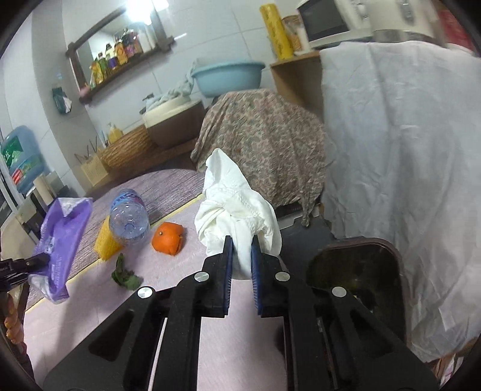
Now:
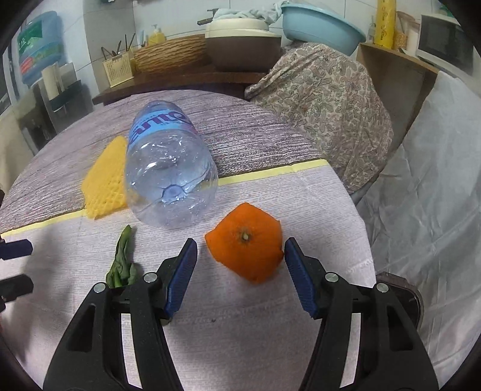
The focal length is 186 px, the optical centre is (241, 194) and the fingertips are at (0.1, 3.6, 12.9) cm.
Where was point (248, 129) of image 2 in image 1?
[176, 187]
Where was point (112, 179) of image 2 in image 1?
[109, 238]
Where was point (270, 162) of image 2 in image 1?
[185, 201]
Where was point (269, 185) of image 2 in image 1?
[184, 212]
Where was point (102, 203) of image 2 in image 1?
[107, 251]
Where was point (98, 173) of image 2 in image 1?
[101, 238]
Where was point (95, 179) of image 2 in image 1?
[101, 243]
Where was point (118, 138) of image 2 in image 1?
[107, 217]
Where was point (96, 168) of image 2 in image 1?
[100, 236]
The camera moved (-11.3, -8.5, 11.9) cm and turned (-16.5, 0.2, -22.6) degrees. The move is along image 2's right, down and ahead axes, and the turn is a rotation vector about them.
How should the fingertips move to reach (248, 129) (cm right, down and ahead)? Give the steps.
Same point in image 1: (176, 187)
Lens distortion: too large to triangulate
Estimated depth ≈ 23.7 cm
Right of the camera ≈ 0.9 cm
Down from the camera ≈ -8.7 cm
From the fingertips = (right, down, depth) - fingertips = (0.9, -8.7, 23.7) - (0.1, 3.6, 12.9) = (0.8, -12.3, 10.8) cm
Between the fingers? no
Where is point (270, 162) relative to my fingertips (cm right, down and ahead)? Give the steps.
Same point in image 1: (185, 201)
Lens distortion: small
Corrected for the turn = (185, 201) rotated by (16.5, -0.2, 22.6) degrees = (194, 124)
Shift in x = 194 - 270 = -76 px
Pixels from centre = 194 - 241 = -47 px
Depth = (focal length * move right - pixels from centre * move ahead) / shift = (186 * (-11.3) - (-47) * 11.9) / (-76) = (-2101.8 - (-559.3)) / (-76) = -1542.5 / (-76) = 20.3 cm
Right of the camera ≈ 3.3 cm
Down from the camera ≈ -3.6 cm
From the fingertips = (right, down, depth) - fingertips = (3.3, -3.6, 20.3) - (0.1, 3.6, 12.9) = (3.2, -7.2, 7.4) cm
Between the fingers? no
